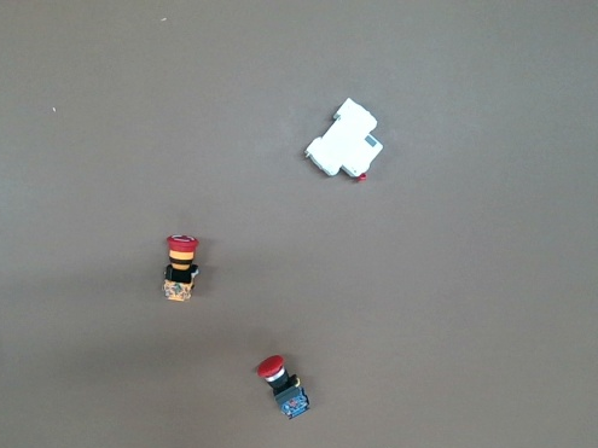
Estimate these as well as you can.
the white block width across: 0.083 m
